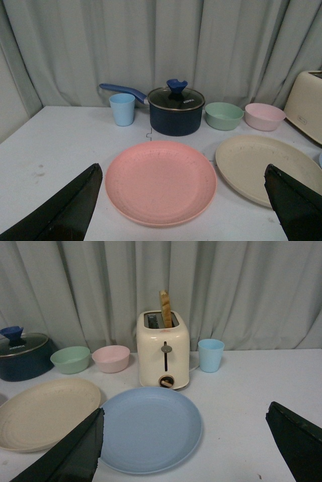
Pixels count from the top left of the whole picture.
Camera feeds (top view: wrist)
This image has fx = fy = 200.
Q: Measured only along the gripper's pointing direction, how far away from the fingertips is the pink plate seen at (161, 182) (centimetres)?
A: 22.9 cm.
